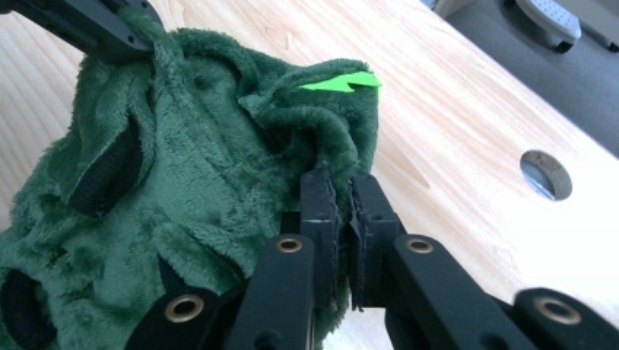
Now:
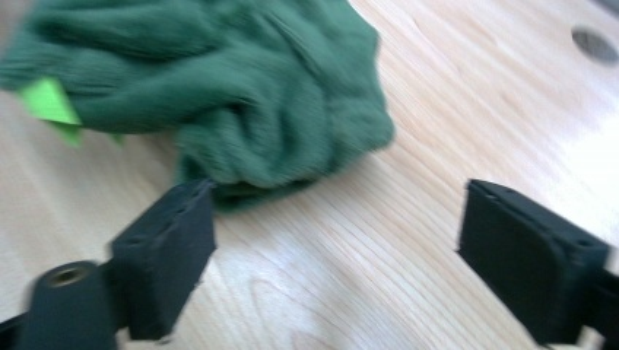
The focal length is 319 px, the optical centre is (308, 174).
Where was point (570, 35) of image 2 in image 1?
[518, 159]
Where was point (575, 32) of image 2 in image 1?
[529, 153]
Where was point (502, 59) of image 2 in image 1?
[433, 210]
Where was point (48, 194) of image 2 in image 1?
out of view
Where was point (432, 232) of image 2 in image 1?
out of view
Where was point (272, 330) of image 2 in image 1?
out of view
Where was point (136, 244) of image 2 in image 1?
on the gripper
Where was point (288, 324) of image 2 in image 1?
out of view
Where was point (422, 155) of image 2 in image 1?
out of view
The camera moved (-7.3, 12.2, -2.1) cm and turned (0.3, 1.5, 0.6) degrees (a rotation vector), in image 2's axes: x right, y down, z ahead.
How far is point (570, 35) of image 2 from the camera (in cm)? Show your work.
Match in image 1: (518, 159)
Lens distortion: small
Corrected for the turn = (518, 159) rotated by (-0.3, -1.5, -0.6) degrees = (506, 159)
Parallax in y = 159 - 35 = 124 px
Pixels from centre = 159 - 174 = -15 px
Depth = (focal length * move down - pixels from centre * move ahead) / parallax = (319 * 12.2 - (-15) * (-2.1)) / 124 = (3891.8 - 31.5) / 124 = 3860.3 / 124 = 31.1 cm
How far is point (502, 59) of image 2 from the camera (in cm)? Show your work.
Match in image 1: (433, 210)
Lens distortion: small
Corrected for the turn = (433, 210) rotated by (-0.3, -1.5, -0.6) degrees = (424, 210)
Parallax in y = 210 - 59 = 151 px
Pixels from centre = 210 - 174 = 36 px
Depth = (focal length * move down - pixels from centre * move ahead) / parallax = (319 * 12.2 - 36 * (-2.1)) / 151 = (3891.8 - (-75.6)) / 151 = 3967.4 / 151 = 26.3 cm
